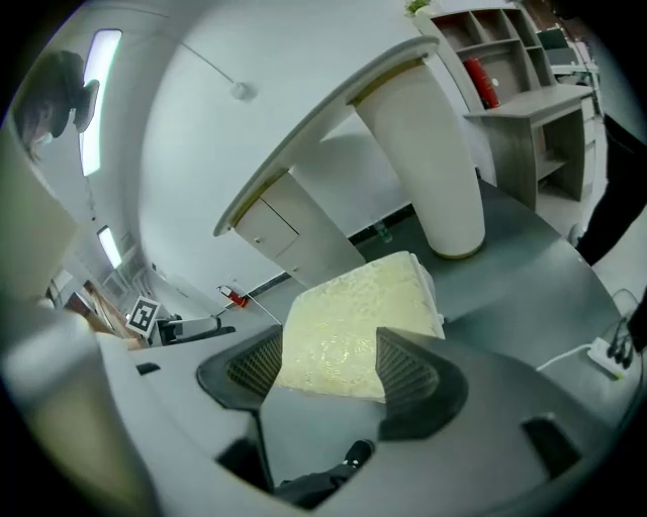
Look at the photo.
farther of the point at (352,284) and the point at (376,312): point at (352,284)
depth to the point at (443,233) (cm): 51.2
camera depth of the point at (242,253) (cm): 135.7
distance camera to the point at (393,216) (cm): 93.8
